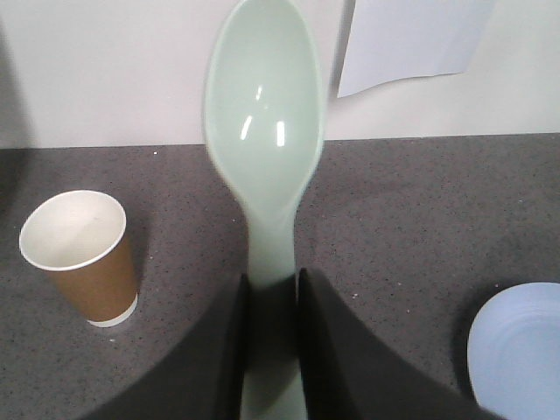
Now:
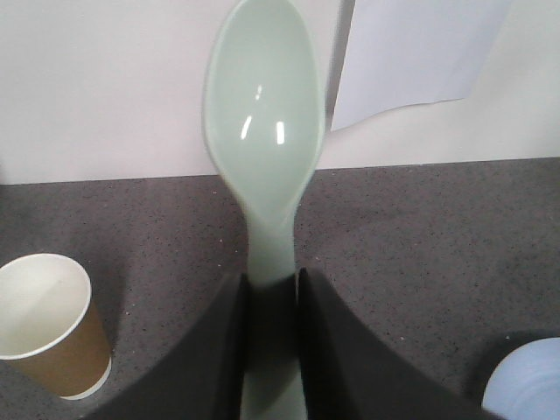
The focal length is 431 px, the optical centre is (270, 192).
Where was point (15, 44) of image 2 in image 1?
[54, 13]
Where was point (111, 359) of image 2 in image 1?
[137, 295]
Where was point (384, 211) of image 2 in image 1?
[386, 177]
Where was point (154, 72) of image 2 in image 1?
[177, 42]
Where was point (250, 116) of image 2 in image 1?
moved
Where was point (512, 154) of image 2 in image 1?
[508, 129]
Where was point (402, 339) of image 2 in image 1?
[399, 284]
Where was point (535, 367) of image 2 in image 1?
[520, 308]
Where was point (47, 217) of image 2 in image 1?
[77, 176]
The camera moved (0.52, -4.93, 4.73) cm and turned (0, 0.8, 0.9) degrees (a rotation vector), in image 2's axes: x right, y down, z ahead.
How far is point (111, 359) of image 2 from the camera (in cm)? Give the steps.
Match in image 1: (137, 295)
Lens distortion: small
Without the rotation = (137, 295) rotated by (0, -0.8, -0.9) degrees = (132, 298)
Disparity in y = 298 - 359 = -61 px
Pixels from centre = 298 - 192 = 106 px
Depth = (focal length * move down - pixels from centre * move ahead) / disparity = (431 * (-4.93) - 106 * 4.73) / (-61) = (-2124.83 - 501.38) / (-61) = -2626.21 / (-61) = 43.1 cm
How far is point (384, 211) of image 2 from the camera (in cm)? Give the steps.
Match in image 1: (386, 177)
Lens distortion: small
Without the rotation = (386, 177) rotated by (0, -0.8, -0.9) degrees = (379, 175)
Disparity in y = 175 - 211 = -36 px
Pixels from centre = 175 - 192 = -17 px
Depth = (focal length * move down - pixels from centre * move ahead) / disparity = (431 * (-4.93) - (-17) * 4.73) / (-36) = (-2124.83 - (-80.41)) / (-36) = -2044.42 / (-36) = 56.8 cm
